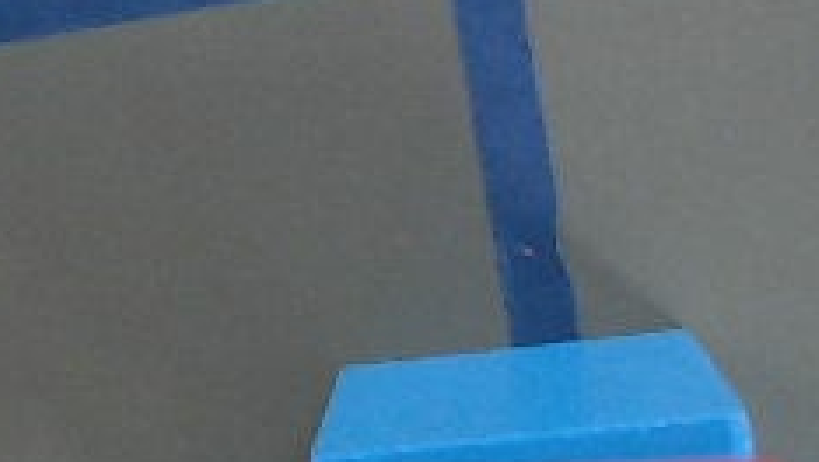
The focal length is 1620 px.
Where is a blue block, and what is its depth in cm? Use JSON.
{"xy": [463, 428], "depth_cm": 18.8}
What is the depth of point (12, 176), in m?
0.23
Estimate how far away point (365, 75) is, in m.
0.23
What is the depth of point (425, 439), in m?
0.18
